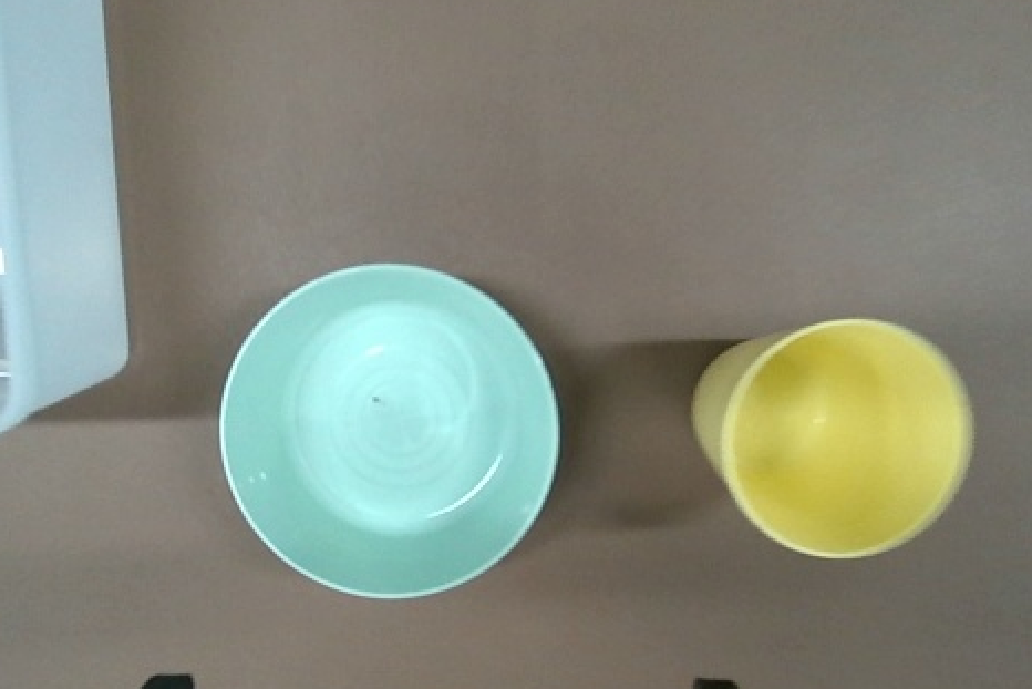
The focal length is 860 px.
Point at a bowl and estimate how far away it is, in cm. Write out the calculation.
Pixel: (388, 417)
Endpoints: (270, 311), (508, 549)
Span in the image = √((508 − 270)² + (549 − 311)²) = 337 px
Actual span ≈ 12.1 cm
Depth = focal length × actual span / span in the image = 860 × 12.1 / 337 = 30.9 cm
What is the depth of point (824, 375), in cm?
33.7
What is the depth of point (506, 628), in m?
0.357
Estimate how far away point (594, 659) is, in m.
0.359
